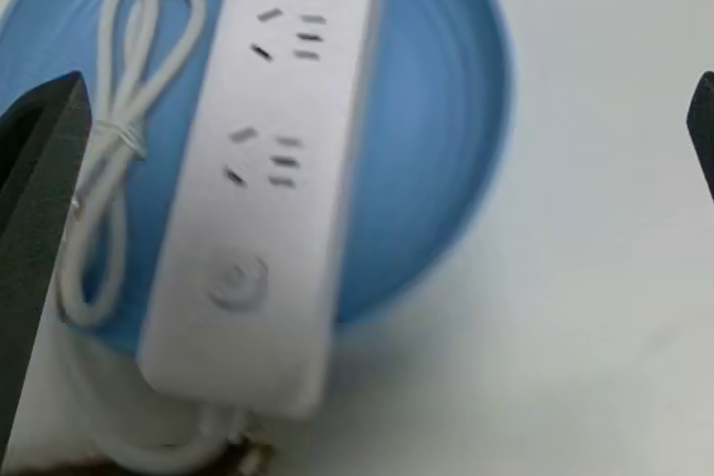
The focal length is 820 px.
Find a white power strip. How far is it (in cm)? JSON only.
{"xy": [250, 265], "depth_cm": 23.1}
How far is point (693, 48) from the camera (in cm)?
30.7
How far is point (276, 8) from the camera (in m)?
0.265
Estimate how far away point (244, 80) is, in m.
0.256
